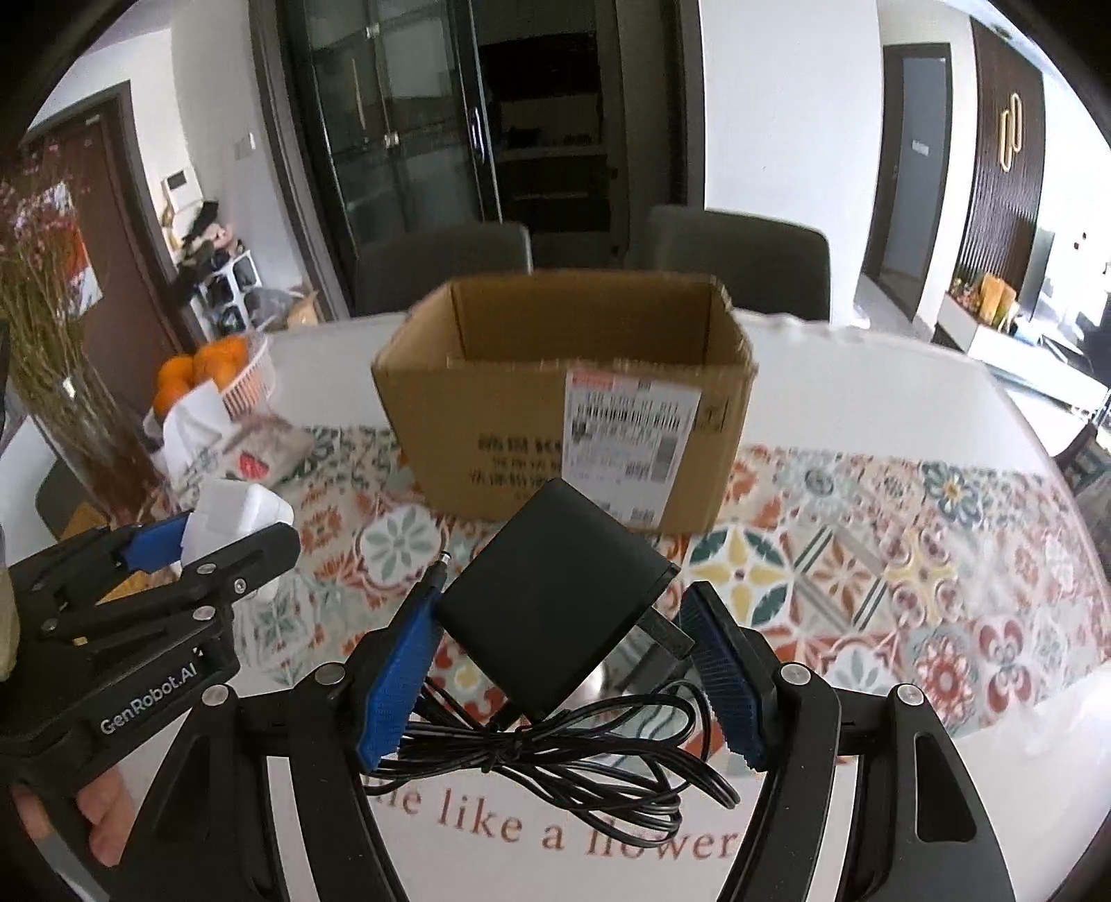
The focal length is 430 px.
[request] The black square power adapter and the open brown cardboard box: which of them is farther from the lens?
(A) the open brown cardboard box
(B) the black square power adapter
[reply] A
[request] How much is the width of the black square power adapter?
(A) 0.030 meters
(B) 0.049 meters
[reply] B
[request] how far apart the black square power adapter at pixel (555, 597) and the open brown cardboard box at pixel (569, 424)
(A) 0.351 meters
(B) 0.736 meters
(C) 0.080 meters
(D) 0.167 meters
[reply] D
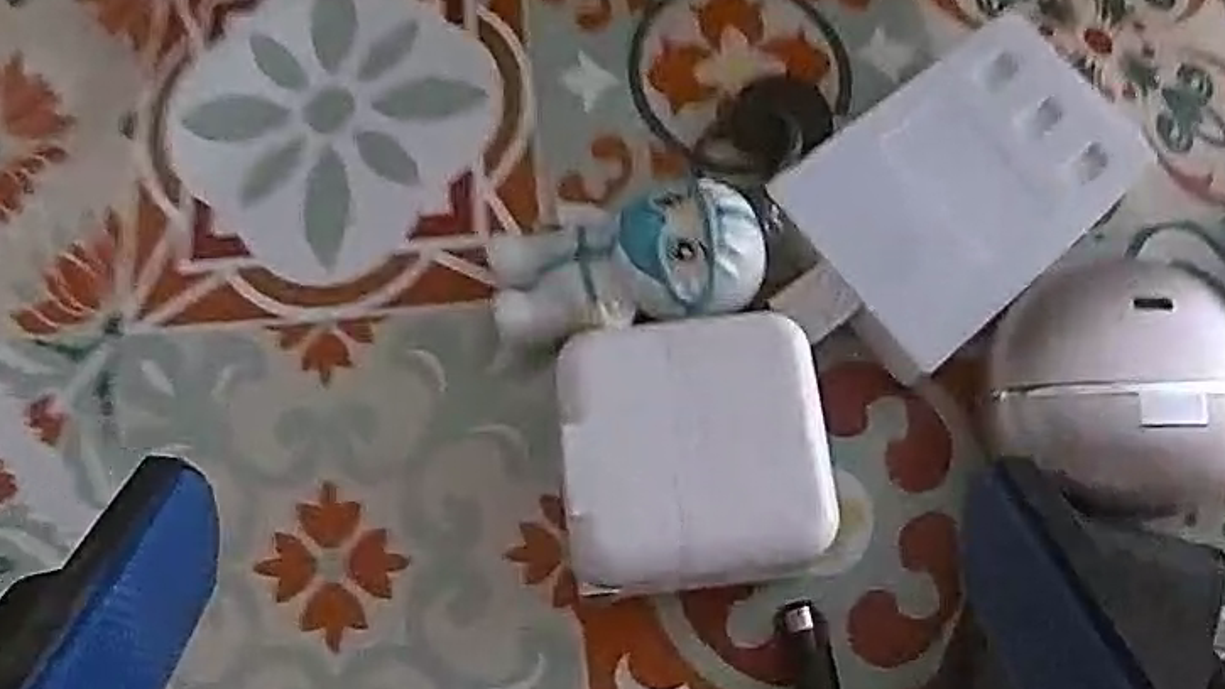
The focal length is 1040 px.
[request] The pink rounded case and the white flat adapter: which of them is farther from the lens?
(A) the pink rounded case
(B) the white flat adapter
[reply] B
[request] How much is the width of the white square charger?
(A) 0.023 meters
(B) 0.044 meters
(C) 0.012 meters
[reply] B
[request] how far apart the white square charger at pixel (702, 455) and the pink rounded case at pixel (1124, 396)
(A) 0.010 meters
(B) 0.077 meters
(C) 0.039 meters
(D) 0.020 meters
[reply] B
